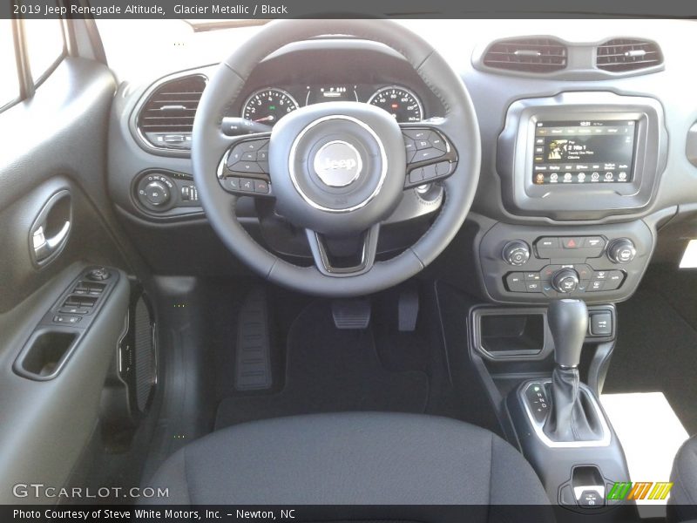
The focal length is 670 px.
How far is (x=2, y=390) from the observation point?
112cm

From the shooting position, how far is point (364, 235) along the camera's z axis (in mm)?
1257

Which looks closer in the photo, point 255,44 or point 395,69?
point 255,44

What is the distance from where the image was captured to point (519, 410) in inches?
60.6

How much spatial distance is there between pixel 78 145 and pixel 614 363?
1.72 m

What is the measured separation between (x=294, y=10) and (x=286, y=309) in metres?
1.16

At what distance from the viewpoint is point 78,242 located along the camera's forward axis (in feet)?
4.88

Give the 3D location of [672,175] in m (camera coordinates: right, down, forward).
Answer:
(0.75, -0.20, 1.56)

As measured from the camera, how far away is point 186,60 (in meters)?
1.55

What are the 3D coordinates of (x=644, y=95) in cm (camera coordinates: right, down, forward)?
(65, -36, 147)

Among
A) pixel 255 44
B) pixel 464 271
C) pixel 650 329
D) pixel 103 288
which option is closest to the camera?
pixel 255 44

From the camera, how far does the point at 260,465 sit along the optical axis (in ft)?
3.67

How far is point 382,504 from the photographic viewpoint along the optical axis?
1060 millimetres

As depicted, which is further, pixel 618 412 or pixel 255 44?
pixel 618 412

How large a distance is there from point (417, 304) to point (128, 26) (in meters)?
1.14

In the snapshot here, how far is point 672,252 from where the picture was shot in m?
1.94

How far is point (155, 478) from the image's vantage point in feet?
3.64

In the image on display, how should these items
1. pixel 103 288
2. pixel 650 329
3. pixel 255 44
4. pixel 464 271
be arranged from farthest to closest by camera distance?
1. pixel 650 329
2. pixel 464 271
3. pixel 103 288
4. pixel 255 44

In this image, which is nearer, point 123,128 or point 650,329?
point 123,128

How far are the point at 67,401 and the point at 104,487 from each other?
296 millimetres

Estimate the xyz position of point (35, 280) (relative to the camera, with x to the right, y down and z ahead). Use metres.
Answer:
(-0.60, 0.04, 1.28)

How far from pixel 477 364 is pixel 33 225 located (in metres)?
1.09

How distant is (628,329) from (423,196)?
1.27 metres
